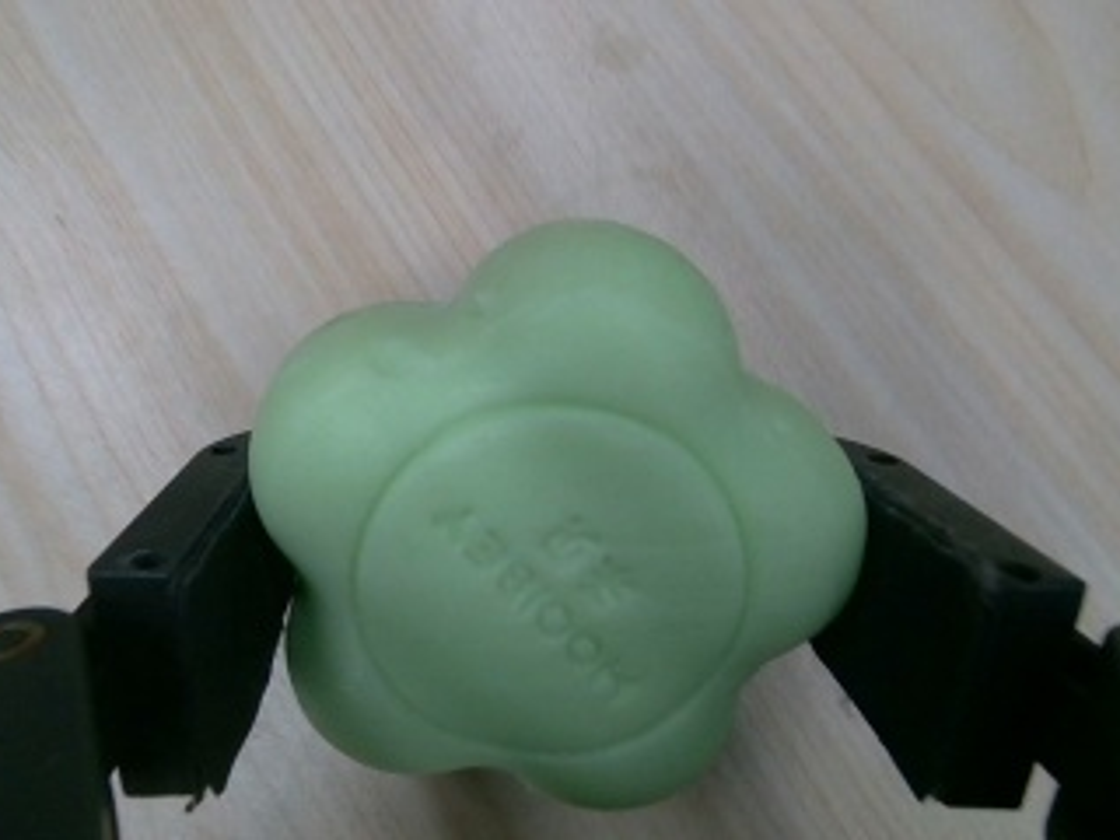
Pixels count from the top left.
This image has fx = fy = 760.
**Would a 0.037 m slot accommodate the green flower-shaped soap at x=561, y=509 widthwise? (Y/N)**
N.

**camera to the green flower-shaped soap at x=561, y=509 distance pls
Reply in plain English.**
The z-distance from the camera to the green flower-shaped soap at x=561, y=509 is 0.066 m.

